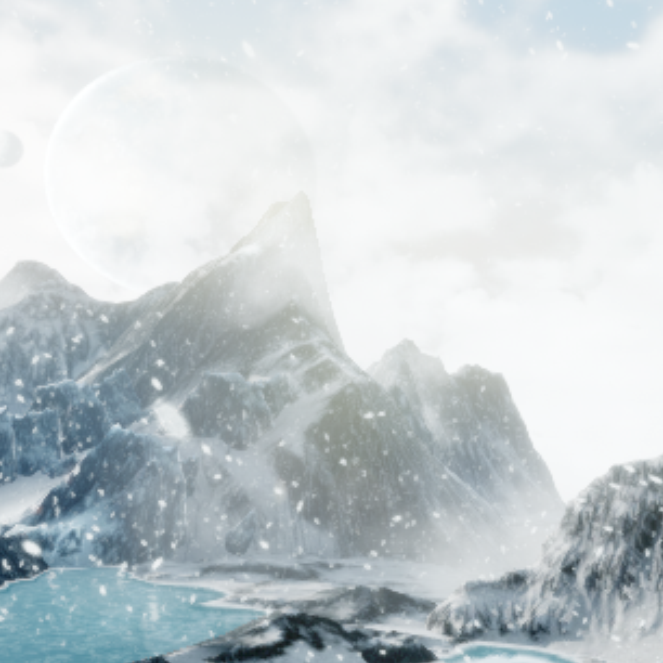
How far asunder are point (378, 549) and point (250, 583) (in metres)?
13.4

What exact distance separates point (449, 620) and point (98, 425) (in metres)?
37.9

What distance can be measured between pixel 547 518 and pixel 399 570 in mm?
42570

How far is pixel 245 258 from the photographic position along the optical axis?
69.7m

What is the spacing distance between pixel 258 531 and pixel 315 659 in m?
23.2

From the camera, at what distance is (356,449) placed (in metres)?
43.3

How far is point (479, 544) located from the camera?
141ft

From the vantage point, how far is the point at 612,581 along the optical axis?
19.6m

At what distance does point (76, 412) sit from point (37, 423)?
3038mm

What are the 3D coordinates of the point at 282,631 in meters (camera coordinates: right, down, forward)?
(-0.91, 5.84, 15.10)

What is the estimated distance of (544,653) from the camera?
59.2 feet

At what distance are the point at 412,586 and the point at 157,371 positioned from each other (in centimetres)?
3544

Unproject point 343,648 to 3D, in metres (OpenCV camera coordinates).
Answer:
(0.31, 6.29, 15.35)

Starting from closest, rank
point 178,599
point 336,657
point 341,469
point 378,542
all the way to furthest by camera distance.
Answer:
point 336,657 → point 178,599 → point 378,542 → point 341,469

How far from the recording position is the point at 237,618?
21602 millimetres

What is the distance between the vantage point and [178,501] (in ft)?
121

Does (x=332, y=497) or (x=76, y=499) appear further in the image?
(x=332, y=497)

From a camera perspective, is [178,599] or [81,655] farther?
[178,599]

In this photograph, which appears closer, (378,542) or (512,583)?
(512,583)

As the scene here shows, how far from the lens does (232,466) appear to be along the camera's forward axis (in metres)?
41.2

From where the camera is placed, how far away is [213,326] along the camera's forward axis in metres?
62.4

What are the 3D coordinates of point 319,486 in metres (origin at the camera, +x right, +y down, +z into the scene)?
(-0.53, 8.45, 41.13)

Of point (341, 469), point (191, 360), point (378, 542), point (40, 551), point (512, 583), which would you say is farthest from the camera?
point (191, 360)
